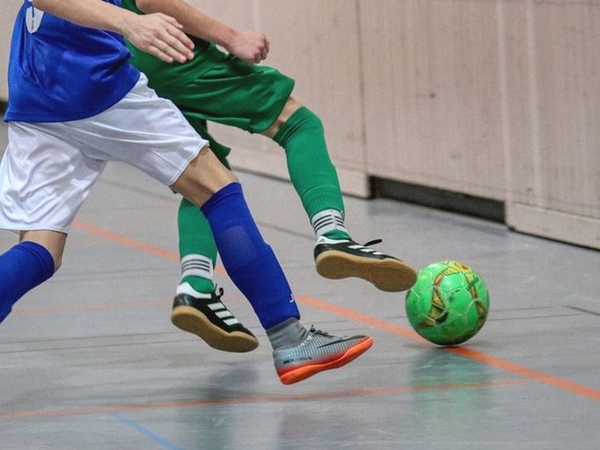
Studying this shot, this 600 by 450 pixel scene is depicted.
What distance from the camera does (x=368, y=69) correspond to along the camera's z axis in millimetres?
17289

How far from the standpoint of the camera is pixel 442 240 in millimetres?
14295

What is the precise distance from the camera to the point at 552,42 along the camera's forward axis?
1388cm

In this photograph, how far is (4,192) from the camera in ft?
26.7

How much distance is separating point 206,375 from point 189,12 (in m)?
1.17

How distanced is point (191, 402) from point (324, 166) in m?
1.19

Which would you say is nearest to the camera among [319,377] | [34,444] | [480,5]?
[34,444]

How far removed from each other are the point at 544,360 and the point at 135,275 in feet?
13.3

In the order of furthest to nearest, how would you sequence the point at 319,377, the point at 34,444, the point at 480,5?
1. the point at 480,5
2. the point at 319,377
3. the point at 34,444

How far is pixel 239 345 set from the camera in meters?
9.37

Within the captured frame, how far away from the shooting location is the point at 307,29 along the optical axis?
61.3 feet

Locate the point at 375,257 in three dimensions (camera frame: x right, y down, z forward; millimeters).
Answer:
(233, 99, 8746)

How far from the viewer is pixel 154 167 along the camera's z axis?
8098mm

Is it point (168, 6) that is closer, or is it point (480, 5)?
point (168, 6)

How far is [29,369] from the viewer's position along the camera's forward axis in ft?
30.8

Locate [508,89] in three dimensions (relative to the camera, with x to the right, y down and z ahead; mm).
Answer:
(1073, -700, 14700)

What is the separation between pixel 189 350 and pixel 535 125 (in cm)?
485

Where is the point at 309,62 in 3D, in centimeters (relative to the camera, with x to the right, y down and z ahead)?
(6, -107, 1875)

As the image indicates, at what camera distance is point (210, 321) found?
9359 mm

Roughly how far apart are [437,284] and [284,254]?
4.22 meters

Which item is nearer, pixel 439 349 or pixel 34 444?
pixel 34 444

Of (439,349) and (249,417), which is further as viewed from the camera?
(439,349)

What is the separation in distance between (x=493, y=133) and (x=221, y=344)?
590 centimetres
